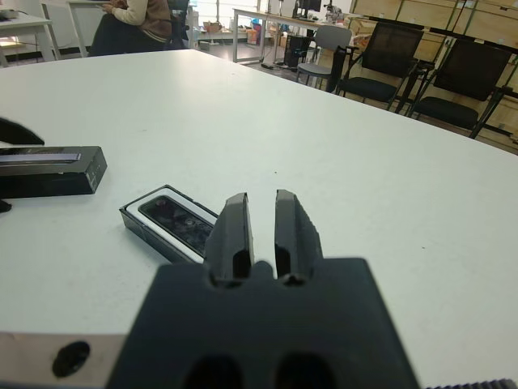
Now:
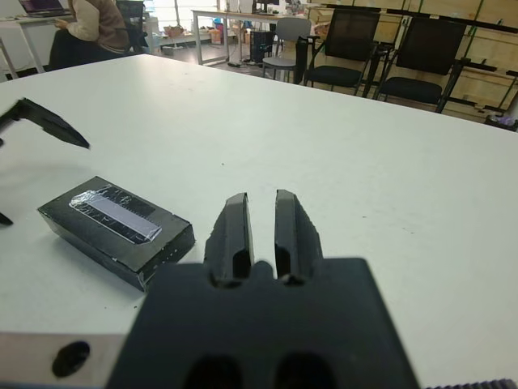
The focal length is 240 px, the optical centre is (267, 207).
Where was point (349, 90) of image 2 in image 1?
[381, 104]
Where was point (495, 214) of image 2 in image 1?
out of view
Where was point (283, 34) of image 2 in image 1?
[322, 42]
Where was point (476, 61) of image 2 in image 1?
[516, 91]
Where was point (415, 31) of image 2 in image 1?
[458, 53]
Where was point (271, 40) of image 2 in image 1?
[307, 45]
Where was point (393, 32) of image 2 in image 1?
[434, 52]
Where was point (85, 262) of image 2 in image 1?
[152, 257]
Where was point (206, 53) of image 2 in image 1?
[241, 52]
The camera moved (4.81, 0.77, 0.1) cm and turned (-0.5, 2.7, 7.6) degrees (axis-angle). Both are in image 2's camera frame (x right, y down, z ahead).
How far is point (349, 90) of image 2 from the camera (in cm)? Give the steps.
Match in image 1: (381, 104)
Lens distortion: small
With the camera's turn undone = (381, 104) rotated by (0.5, -2.7, -7.6) degrees = (353, 90)
Parallax in x = 353 - 349 = 4 px, too small to triangulate
Estimated depth ~ 228.1 cm
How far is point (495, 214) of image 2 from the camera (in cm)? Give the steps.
Match in image 1: out of view, so can't triangulate
Estimated depth ~ 25.8 cm
